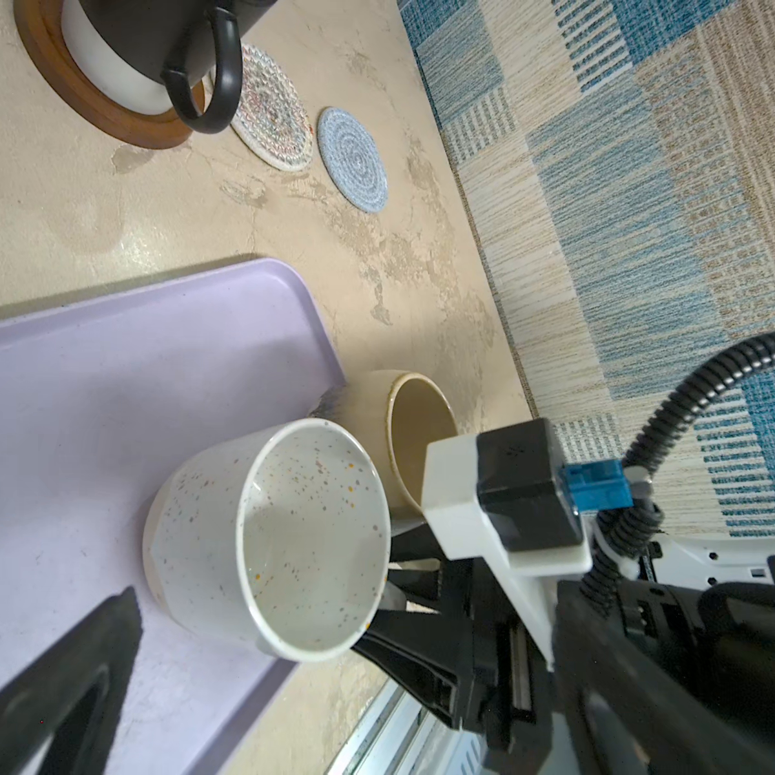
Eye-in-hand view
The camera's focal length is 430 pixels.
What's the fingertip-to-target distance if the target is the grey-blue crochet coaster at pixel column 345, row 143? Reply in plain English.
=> Distance from the claw tips to the grey-blue crochet coaster is estimated at 44.3 centimetres.
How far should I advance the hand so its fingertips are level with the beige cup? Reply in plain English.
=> Depth-wise, along the approach, the beige cup lies in front of the fingers by 15.4 centimetres.
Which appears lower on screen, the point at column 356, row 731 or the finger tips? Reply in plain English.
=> In the 2D image, the point at column 356, row 731 appears lower than the finger tips.
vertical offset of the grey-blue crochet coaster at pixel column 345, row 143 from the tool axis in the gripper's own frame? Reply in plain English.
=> The TCP, moving up or down in the tool frame to center on the grey-blue crochet coaster at pixel column 345, row 143, needs to go 8.6 centimetres up.
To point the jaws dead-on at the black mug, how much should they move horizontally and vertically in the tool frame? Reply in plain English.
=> The lateral and vertical move bringing the gripper in line with the black mug is 8.1 centimetres to the left and 13.1 centimetres up.
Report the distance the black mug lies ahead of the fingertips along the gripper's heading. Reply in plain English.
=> The along-axis distance from the fingertips to the black mug works out to 20.8 centimetres.
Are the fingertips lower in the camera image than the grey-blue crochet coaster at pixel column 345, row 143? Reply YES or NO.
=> YES.
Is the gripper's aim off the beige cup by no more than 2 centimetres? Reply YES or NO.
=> NO.
